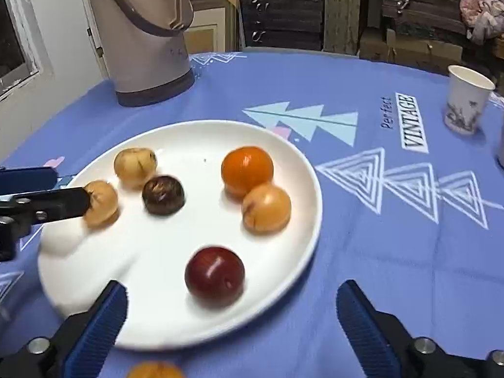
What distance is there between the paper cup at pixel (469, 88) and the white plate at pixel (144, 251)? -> roughly 431 mm
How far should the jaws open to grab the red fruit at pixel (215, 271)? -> roughly 39 mm
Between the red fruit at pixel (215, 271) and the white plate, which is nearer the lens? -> the red fruit
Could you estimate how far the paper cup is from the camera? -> roughly 274 mm
